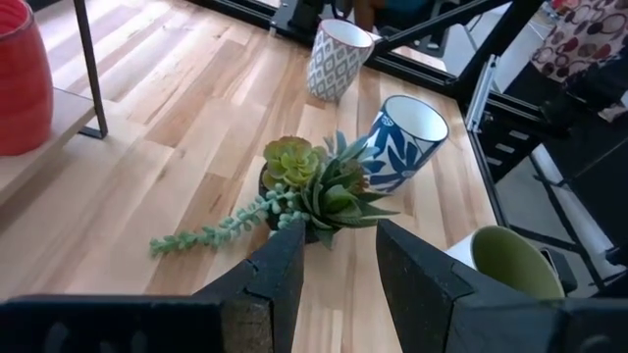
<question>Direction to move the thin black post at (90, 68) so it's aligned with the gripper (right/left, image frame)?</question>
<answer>right</answer>
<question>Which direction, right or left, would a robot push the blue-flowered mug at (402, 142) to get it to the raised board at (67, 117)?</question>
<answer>left</answer>
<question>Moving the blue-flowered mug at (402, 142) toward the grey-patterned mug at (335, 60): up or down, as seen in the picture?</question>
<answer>up</answer>
